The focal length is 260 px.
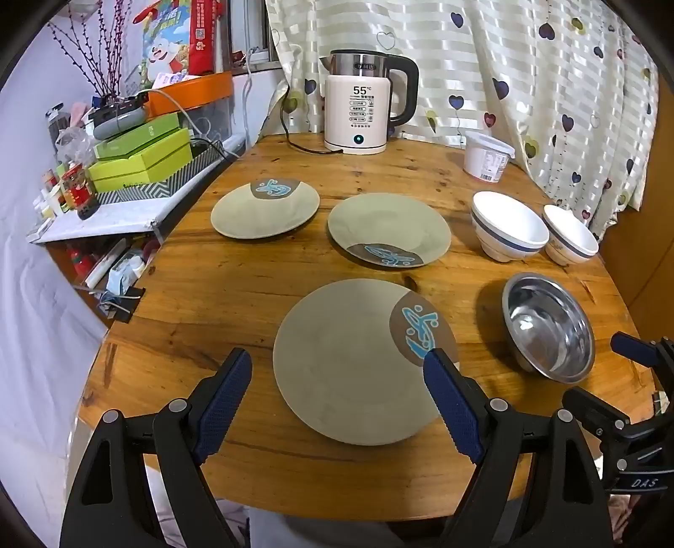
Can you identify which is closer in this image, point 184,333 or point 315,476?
point 315,476

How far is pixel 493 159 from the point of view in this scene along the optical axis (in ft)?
1.352

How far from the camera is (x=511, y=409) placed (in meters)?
0.062

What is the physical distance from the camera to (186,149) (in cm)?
45.4

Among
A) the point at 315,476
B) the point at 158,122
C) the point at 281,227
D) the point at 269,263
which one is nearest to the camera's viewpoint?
the point at 315,476

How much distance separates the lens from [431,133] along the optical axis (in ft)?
2.007

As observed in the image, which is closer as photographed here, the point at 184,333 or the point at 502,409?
the point at 502,409

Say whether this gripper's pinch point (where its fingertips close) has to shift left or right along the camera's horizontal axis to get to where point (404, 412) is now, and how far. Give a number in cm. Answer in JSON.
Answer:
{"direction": "right", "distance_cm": 5.1}

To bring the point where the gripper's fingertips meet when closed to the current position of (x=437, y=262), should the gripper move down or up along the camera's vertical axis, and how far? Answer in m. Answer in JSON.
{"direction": "up", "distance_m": 0.058}

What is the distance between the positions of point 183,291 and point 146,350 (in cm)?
8.0

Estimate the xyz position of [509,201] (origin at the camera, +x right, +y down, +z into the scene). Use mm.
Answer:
(242, -112, 287)

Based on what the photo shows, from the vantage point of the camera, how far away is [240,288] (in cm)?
25.7

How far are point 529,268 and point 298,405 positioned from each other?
334 mm

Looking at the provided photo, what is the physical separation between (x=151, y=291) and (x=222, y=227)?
0.394ft

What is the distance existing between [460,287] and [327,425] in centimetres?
19.7

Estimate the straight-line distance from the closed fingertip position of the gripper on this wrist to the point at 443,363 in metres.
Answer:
0.058

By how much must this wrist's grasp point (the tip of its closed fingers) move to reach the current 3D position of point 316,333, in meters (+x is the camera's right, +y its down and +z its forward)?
(-0.015, 0.008, 0.085)

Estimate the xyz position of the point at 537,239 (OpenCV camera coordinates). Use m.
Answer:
(0.256, -0.055, 0.251)

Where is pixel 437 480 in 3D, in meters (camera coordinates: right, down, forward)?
(0.074, 0.143, 0.137)

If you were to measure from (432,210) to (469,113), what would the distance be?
0.536 m

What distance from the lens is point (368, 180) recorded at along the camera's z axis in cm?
42.0

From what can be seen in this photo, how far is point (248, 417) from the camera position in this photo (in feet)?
0.562

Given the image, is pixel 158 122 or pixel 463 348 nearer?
pixel 463 348

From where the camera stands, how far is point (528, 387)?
17.8 cm

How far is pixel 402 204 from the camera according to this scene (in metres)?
0.338

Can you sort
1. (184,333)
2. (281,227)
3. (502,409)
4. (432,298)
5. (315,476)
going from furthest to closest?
(281,227), (432,298), (184,333), (315,476), (502,409)

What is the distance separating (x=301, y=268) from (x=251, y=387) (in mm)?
137
